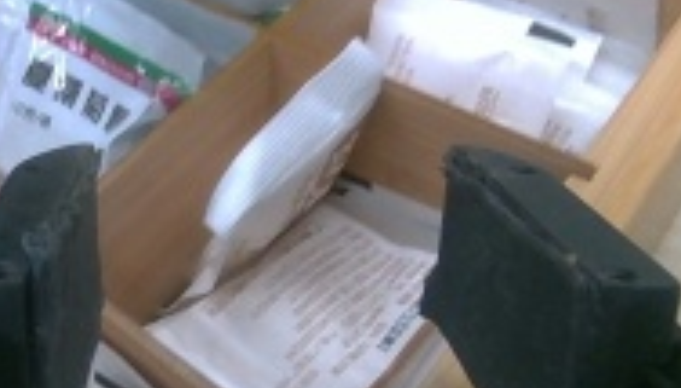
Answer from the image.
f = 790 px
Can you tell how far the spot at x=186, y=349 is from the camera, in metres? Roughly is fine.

0.15

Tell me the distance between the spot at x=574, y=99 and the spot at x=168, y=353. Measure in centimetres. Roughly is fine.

11

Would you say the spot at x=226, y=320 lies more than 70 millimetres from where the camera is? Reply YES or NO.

YES.

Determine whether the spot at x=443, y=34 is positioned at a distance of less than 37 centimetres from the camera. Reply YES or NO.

YES.

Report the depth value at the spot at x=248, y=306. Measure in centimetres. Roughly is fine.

16

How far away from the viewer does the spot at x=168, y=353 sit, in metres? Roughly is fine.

0.13

